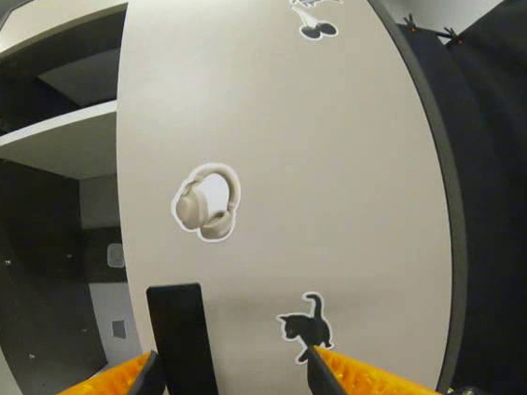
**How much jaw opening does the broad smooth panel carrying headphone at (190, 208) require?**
4.0 centimeters.

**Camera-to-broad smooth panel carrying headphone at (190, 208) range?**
19.5 centimeters.

